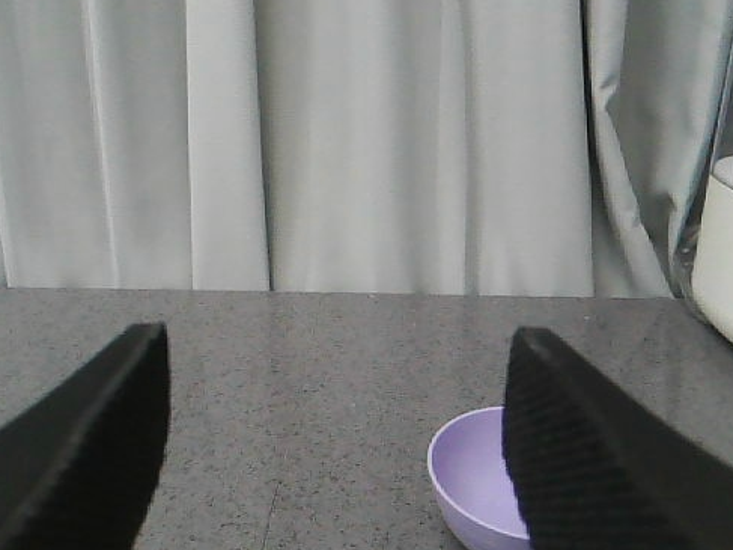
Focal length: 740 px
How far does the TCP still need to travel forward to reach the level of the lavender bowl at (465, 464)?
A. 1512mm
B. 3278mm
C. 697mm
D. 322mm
D

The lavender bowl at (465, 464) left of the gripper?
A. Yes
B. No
B

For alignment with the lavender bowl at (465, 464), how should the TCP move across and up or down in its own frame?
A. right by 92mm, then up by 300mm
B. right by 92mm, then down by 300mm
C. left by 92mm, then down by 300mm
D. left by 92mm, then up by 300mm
B

